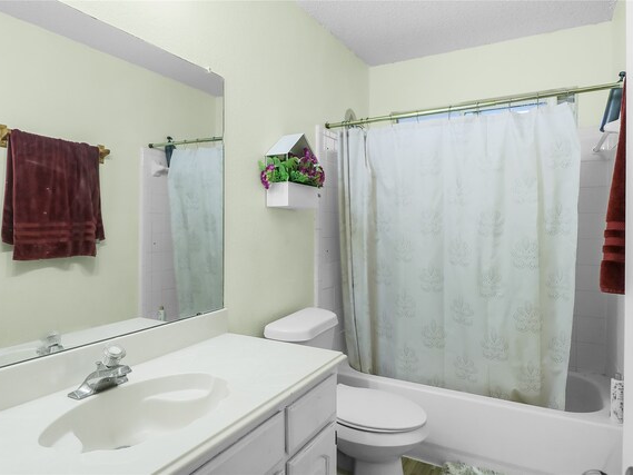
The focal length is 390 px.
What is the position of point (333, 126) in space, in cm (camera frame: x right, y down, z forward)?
(10, -66, 230)

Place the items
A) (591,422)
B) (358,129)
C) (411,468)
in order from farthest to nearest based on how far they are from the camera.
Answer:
(358,129), (411,468), (591,422)

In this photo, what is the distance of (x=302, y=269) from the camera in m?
2.14

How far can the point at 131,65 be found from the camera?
124 centimetres

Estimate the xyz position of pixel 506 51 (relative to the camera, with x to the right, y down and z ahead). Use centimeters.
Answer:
(123, -120, 247)

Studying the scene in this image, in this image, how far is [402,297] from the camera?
2129 millimetres

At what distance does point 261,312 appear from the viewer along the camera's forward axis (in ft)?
5.97

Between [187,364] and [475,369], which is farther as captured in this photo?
[475,369]

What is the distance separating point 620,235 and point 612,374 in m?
1.85

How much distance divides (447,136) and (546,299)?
0.92m

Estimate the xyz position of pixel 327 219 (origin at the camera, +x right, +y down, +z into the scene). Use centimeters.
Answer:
(7, -11, 236)

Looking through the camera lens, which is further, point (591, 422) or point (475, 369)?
point (475, 369)

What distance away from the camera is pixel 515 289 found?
184 cm

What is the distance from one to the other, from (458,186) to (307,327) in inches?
40.9

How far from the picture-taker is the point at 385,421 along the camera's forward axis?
1570 millimetres

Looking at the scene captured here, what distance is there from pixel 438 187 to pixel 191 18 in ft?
4.49

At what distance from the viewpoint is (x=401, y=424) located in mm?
1542

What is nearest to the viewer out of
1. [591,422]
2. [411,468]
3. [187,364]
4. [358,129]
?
[187,364]

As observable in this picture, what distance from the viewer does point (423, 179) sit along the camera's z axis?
6.74ft

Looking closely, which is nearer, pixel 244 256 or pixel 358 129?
pixel 244 256

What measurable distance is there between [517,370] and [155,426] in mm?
1619

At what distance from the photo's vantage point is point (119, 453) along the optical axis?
0.74 m

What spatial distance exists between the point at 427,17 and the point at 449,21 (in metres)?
0.15
